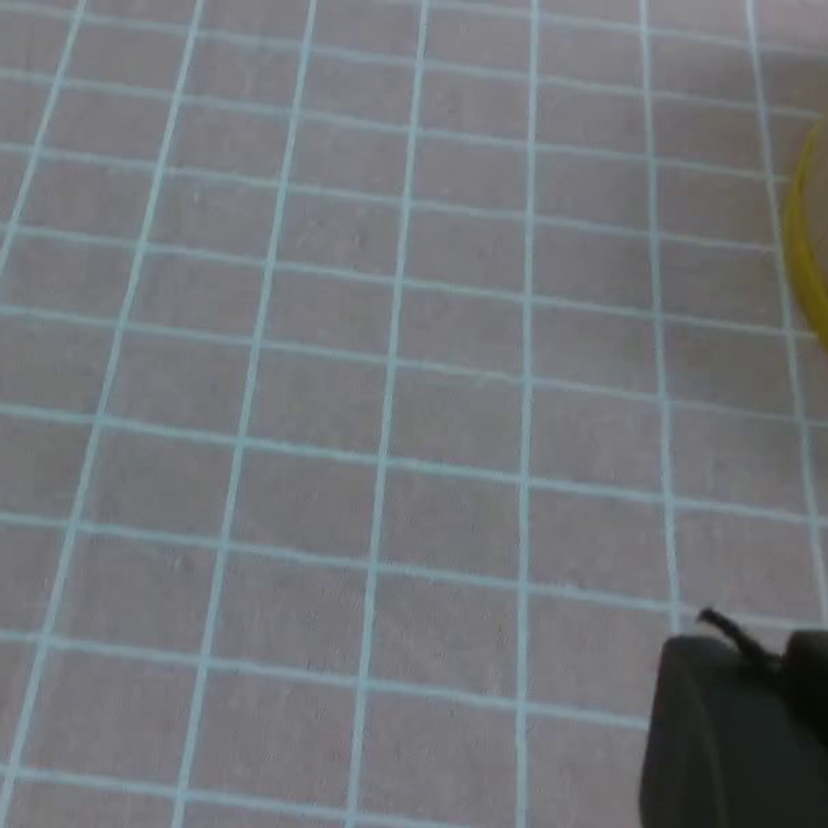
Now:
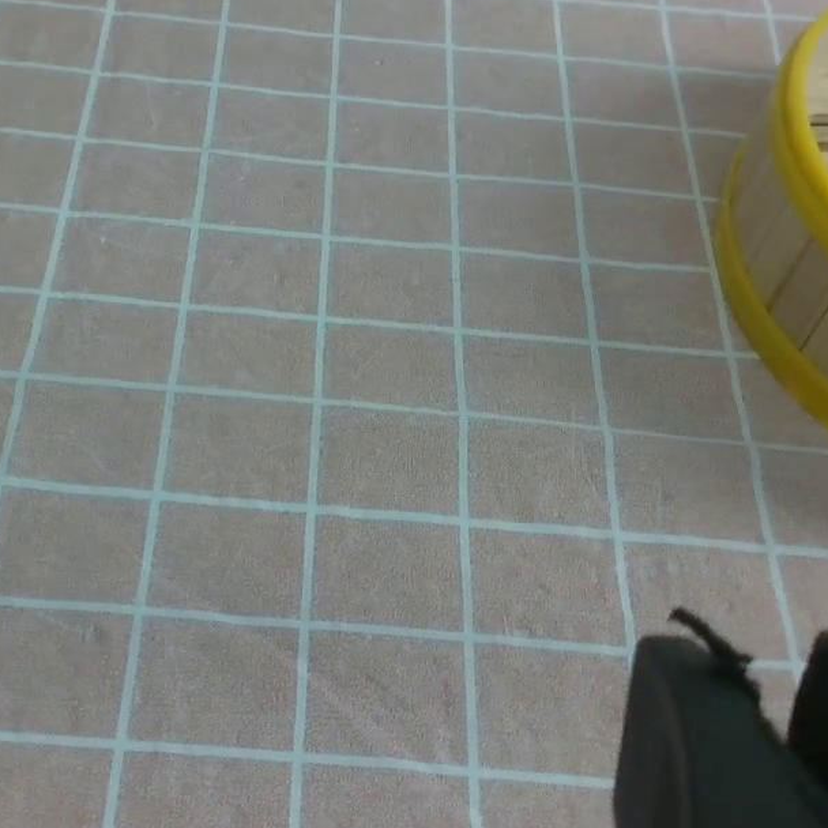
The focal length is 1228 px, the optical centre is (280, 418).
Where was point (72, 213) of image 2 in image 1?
[168, 169]
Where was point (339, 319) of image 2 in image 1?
[415, 282]
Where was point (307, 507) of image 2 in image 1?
[378, 459]
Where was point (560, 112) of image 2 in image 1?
[639, 85]
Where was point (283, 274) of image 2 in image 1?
[364, 236]
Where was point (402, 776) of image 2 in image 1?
[455, 708]
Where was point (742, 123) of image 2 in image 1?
[819, 104]
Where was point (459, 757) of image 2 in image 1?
[509, 692]
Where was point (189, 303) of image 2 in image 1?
[275, 261]
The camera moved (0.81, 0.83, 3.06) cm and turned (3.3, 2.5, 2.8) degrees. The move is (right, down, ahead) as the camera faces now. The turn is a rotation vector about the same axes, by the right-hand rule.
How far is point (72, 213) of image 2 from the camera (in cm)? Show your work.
Same point in image 1: (168, 169)
Lens distortion: small
With the camera's turn undone = (168, 169) rotated by (-3.3, -2.5, -2.8) degrees = (105, 248)
Parallax in y = 248 - 213 = 35 px
Pixels from centre = 248 - 418 = -170 px
Depth = (focal length × move down - pixels from centre × move ahead) / parallax = (1228 × 0.83 - (-170) × 3.06) / 35 = (1019.24 - (-520.2)) / 35 = 1539.44 / 35 = 44.0 cm
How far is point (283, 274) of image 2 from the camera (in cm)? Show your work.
Same point in image 1: (364, 236)
Lens distortion: small
With the camera's turn undone = (364, 236) rotated by (-3.3, -2.5, -2.8) degrees = (303, 305)
Parallax in y = 305 - 274 = 31 px
Pixels from centre = 305 - 418 = -113 px
Depth = (focal length × move down - pixels from centre × move ahead) / parallax = (1228 × 0.83 - (-113) × 3.06) / 31 = (1019.24 - (-345.78)) / 31 = 1365.02 / 31 = 44.0 cm
